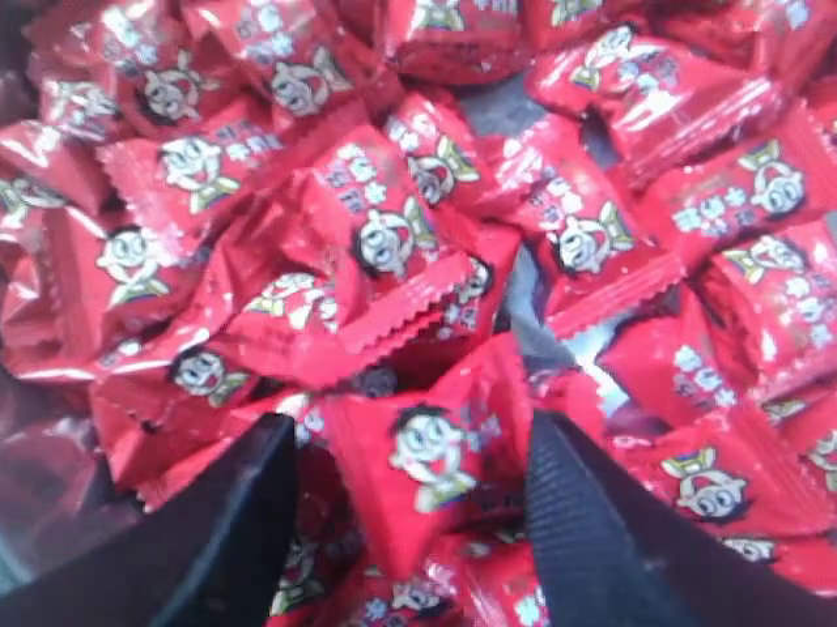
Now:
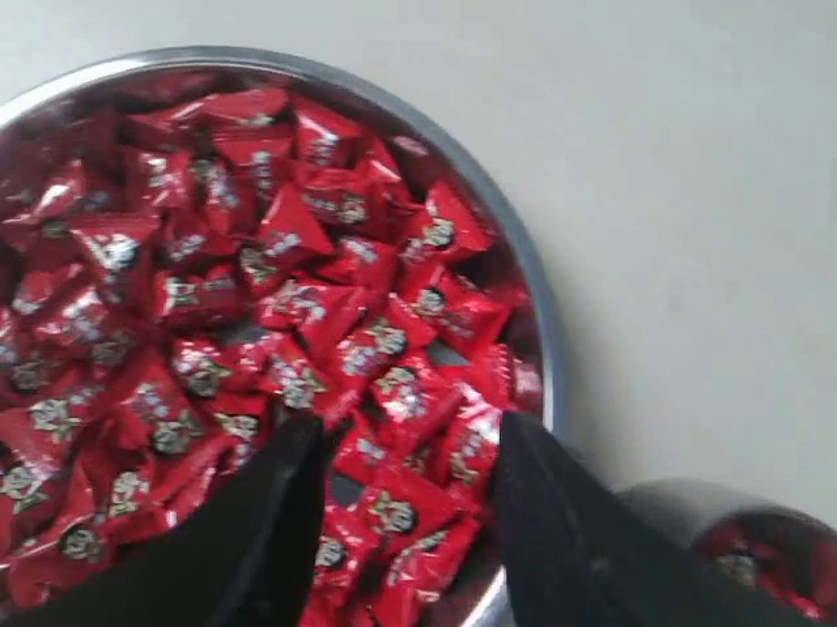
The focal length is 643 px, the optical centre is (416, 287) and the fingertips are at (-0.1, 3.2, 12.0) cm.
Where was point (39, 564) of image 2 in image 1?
[138, 389]
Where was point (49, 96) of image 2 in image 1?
out of view
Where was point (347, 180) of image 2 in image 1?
out of view
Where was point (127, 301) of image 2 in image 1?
[347, 6]
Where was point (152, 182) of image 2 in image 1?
out of view
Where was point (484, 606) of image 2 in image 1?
out of view
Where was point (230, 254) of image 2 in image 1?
out of view
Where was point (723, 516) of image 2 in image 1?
out of view
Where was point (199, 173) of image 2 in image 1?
out of view
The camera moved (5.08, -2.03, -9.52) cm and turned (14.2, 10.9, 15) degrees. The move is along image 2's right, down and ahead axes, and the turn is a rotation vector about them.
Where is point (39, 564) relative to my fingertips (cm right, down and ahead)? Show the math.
In image 1: (138, 389)
Lens distortion: small
With the camera's turn undone = (138, 389) rotated by (-14.2, -10.9, -15) degrees = (11, 688)
Shift in y = 688 − 564 = 124 px
Pixels from centre = 688 − 287 = 401 px
Depth = (focal length × move down − pixels from centre × move ahead) / shift = (643 × (-2.03) − 401 × (-9.52)) / 124 = (-1305.29 − (-3817.52)) / 124 = 2512.23 / 124 = 20.3 cm
Right of the camera ≈ -11.8 cm
Down from the camera ≈ 8.6 cm
From the fingertips = (right, down, depth) − fingertips = (-11.8, 8.6, 20.3) − (-0.1, 3.2, 12.0) = (-11.7, 5.4, 8.3) cm
If I closed now, would that point be between the fingertips? no
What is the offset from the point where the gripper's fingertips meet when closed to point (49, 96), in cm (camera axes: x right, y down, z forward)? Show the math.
In image 1: out of view, so can't triangulate
Depth by eye ≈ 22.7 cm
Right of the camera ≈ -12.8 cm
Down from the camera ≈ -6.7 cm
From the fingertips = (right, down, depth) − fingertips = (-12.8, -6.7, 22.7) − (-0.1, 3.2, 12.0) = (-12.7, -9.9, 10.7) cm
If I closed now, would that point be between the fingertips? no
